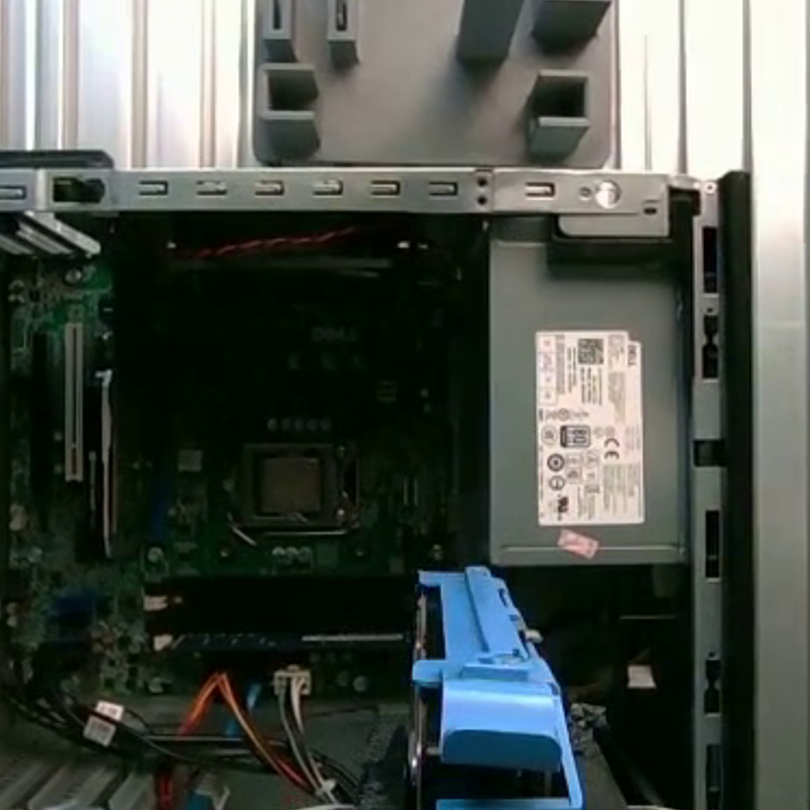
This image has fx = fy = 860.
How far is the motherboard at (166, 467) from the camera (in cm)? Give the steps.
True span ≈ 24.4 cm
Edges: (11, 467), (452, 467)
Apparent span = 452 − 11 = 441 px
Distance = focal length × true span / apparent span = 860 × 24.4 / 441 = 47.6 cm
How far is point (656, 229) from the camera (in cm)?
33.4
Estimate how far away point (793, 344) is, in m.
0.51
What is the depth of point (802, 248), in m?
0.51
